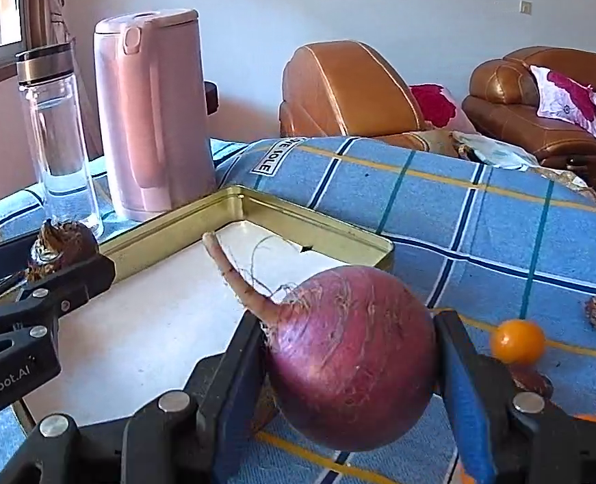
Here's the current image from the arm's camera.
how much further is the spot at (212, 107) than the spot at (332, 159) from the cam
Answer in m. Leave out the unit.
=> 1.53
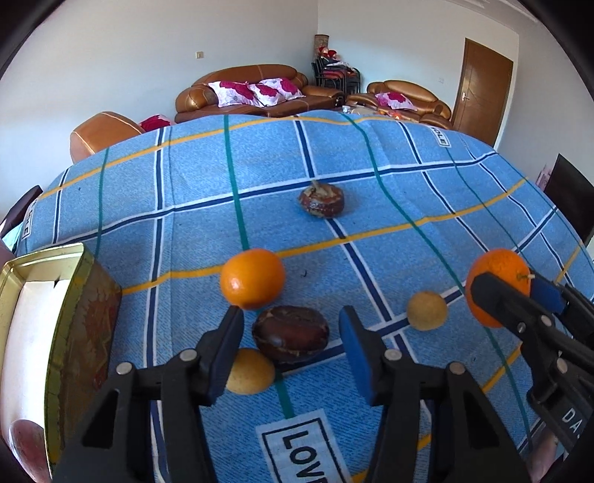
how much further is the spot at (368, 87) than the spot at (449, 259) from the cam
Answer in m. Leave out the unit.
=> 2.62
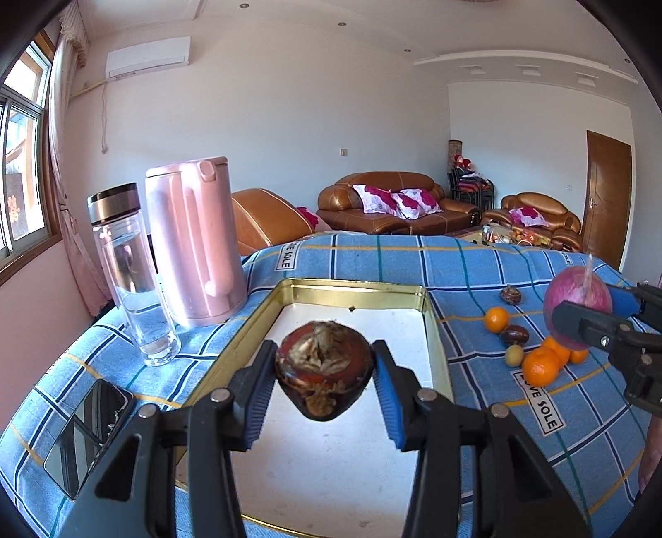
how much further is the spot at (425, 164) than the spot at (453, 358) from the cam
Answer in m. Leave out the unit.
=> 3.22
